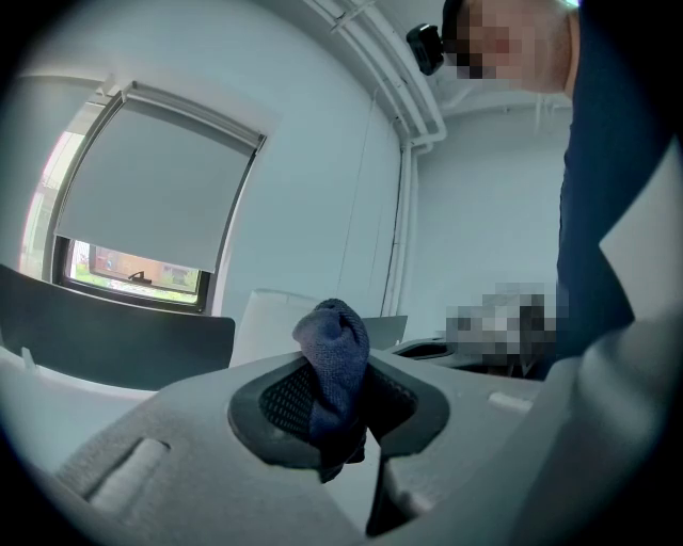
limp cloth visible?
Yes.

